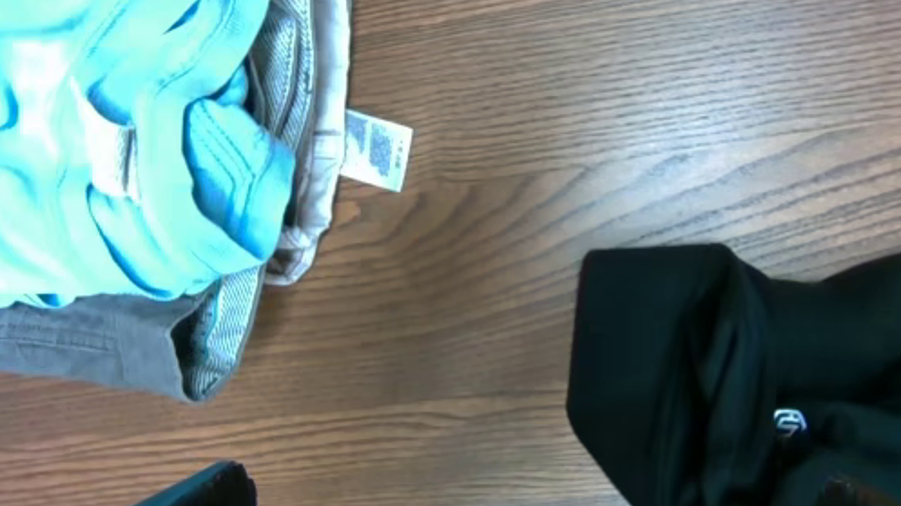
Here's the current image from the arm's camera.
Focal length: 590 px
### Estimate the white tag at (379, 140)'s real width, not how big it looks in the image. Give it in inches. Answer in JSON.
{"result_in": 1.3}

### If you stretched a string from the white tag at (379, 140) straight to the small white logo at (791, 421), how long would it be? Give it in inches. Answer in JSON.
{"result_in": 10.1}

